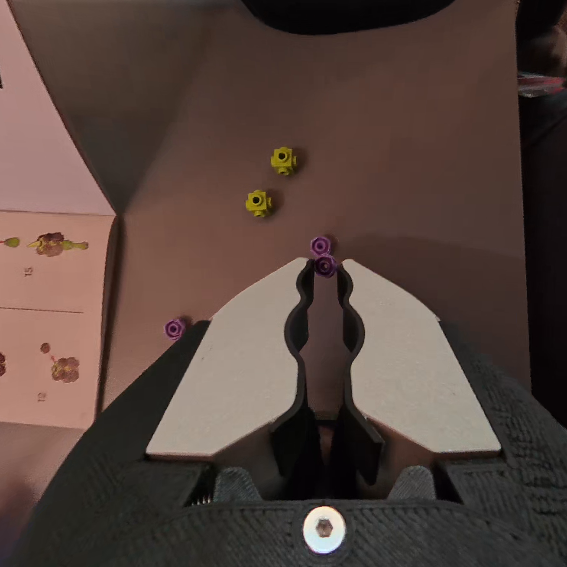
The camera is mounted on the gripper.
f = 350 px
The depth gap between pixel [507, 420] and the farther pixel [326, 151] is 10.4 cm.
The depth gap between pixel [295, 262] and the farther pixel [137, 223] is 5.8 cm.
Between pixel [31, 238] and pixel [455, 157], the one closer to the camera is pixel [455, 157].
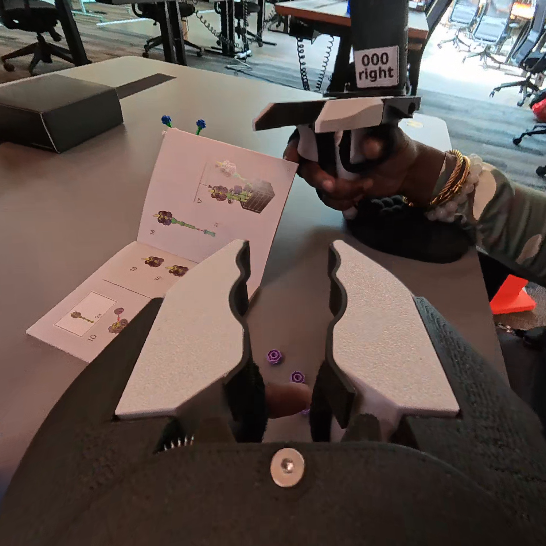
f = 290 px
The depth gap between pixel [137, 362] and the farther paper booklet at pixel [213, 203] is 16.7 cm.
The depth gap between the grey table at pixel [35, 218] and the farther pixel [21, 6] is 203.7 cm.
Between pixel [23, 122] and pixel [47, 11], the one closer to the camera is pixel [23, 122].
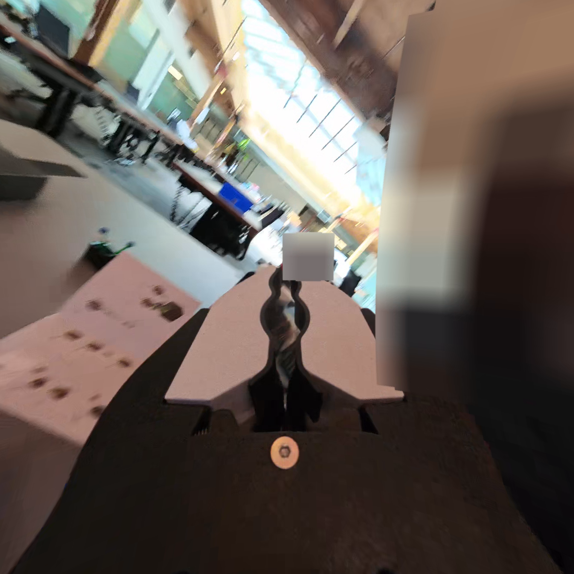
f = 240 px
The depth gap between pixel [83, 153] and the farther pixel [236, 21] is 188.2 cm.
The depth gap between pixel [100, 84] and the farther pixel [111, 118] is 161.9 cm.
Between pixel [42, 401] and the instruction booklet at pixel [93, 341], the one closer to the camera is pixel [42, 401].
